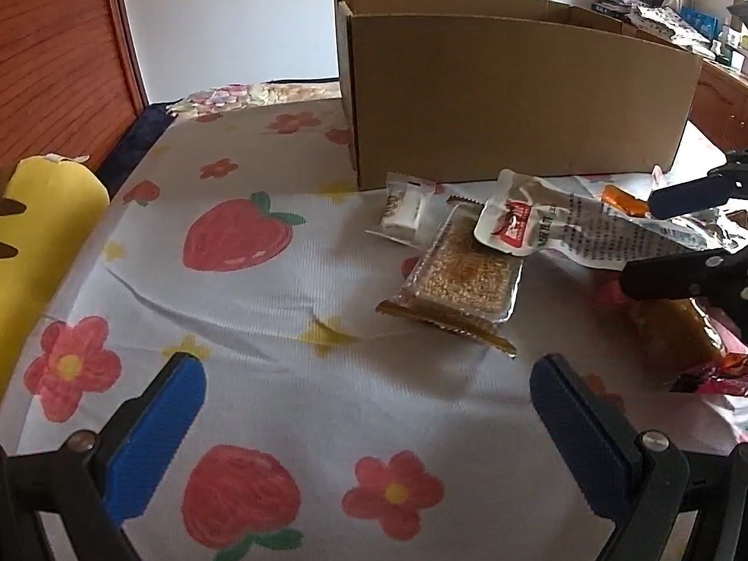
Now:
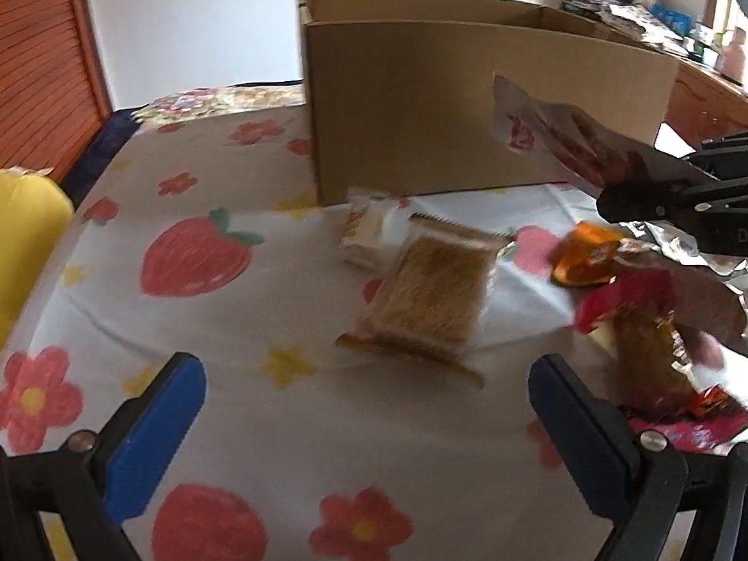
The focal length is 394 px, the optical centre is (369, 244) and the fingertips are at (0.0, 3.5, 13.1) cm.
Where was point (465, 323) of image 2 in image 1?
[499, 296]
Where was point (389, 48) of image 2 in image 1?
[427, 41]
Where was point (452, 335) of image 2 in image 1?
[487, 307]
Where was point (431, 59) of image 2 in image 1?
[467, 54]
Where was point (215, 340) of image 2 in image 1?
[256, 312]
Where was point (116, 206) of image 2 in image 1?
[157, 188]
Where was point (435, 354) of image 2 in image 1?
[470, 324]
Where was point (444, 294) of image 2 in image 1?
[479, 270]
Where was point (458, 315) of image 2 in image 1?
[492, 290]
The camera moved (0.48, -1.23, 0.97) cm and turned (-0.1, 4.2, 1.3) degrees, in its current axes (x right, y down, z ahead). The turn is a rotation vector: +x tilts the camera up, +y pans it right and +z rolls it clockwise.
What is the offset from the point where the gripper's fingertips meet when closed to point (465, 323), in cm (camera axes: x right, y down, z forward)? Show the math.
Same point in image 1: (499, 296)
Lens distortion: small
Without the rotation = (499, 296) rotated by (0.1, -4.2, -1.3) degrees = (469, 292)
Shift in y = 292 - 323 = -31 px
Pixels from centre = 292 - 244 = 48 px
Depth = (focal length * move down - pixels from centre * move ahead) / shift = (394 * (-1.23) - 48 * 0.97) / (-31) = (-484.62 - 46.56) / (-31) = -531.18 / (-31) = 17.1 cm
Right of the camera ≈ 4.3 cm
Down from the camera ≈ 3.6 cm
Offset = (right, down, depth) - fingertips = (4.3, 3.6, 17.1) - (0.0, 3.5, 13.1) = (4.3, 0.1, 4.0) cm
If I closed now, would that point be between the fingertips? no
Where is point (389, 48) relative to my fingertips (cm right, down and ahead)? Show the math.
Same point in image 1: (427, 41)
Lens distortion: too large to triangulate
Depth by eye ≈ 19.8 cm
Right of the camera ≈ 1.1 cm
Down from the camera ≈ -10.8 cm
Offset = (right, down, depth) - fingertips = (1.1, -10.8, 19.8) - (0.0, 3.5, 13.1) = (1.1, -14.3, 6.7) cm
If I closed now, would that point be between the fingertips? no
